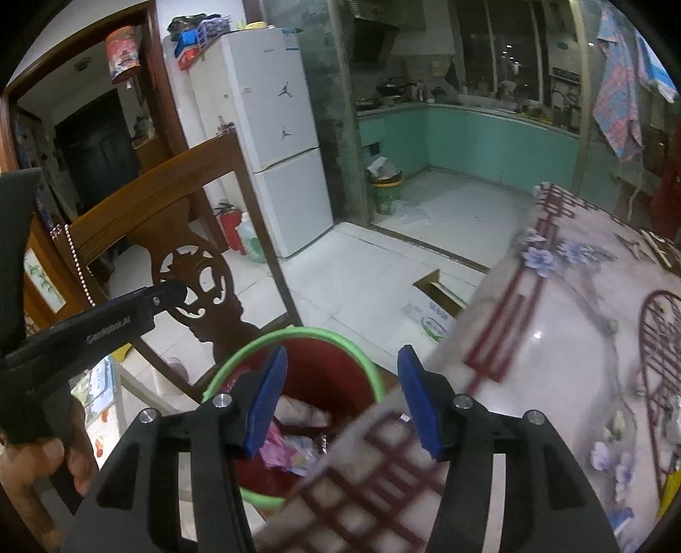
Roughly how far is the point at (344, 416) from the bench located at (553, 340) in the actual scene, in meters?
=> Roughly 0.359 meters
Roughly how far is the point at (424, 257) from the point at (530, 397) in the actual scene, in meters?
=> Roughly 1.362 meters
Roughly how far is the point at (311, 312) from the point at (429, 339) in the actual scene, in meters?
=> Roughly 0.592 meters
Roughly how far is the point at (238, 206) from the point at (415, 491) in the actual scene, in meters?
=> Roughly 1.798 meters
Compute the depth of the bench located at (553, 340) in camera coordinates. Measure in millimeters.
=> Roughly 204 millimeters
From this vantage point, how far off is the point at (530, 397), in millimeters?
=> Roughly 172 millimeters
